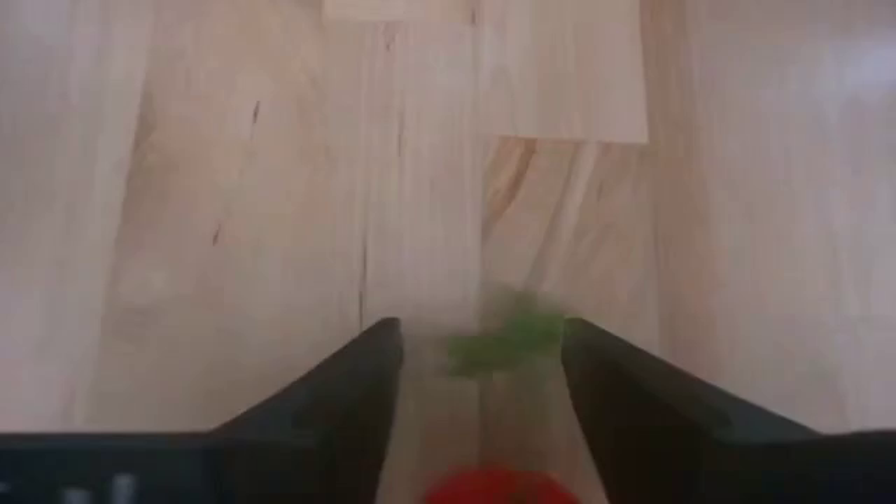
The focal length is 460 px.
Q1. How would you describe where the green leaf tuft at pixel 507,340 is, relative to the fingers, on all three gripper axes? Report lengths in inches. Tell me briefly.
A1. 0.2 inches right, 0.1 inches down and 0.0 inches forward in the gripper frame.

